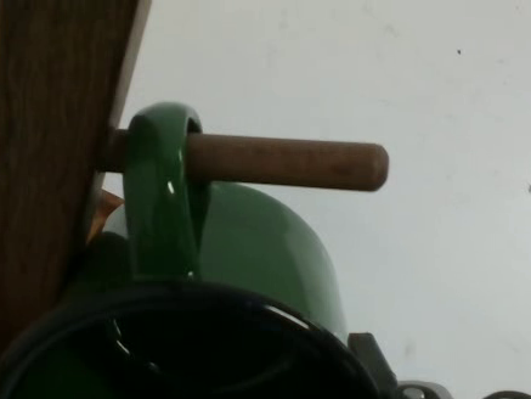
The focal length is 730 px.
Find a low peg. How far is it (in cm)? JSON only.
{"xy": [283, 162], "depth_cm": 14.3}
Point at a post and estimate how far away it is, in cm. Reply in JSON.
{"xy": [54, 159], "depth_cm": 13.4}
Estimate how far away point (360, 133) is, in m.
0.386
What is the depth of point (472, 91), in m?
0.432
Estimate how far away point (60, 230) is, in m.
0.152
